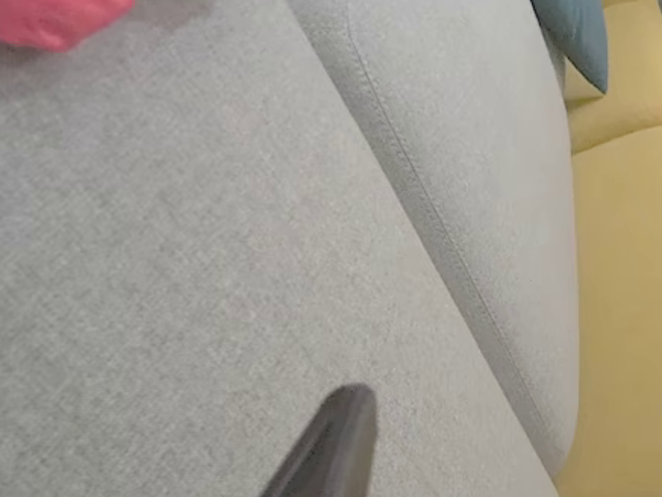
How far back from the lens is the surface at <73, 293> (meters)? 0.210
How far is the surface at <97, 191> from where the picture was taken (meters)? 0.229
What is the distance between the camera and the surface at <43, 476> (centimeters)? 18.2
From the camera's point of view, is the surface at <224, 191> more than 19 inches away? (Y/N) N
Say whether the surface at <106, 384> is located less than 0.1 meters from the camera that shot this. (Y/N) N
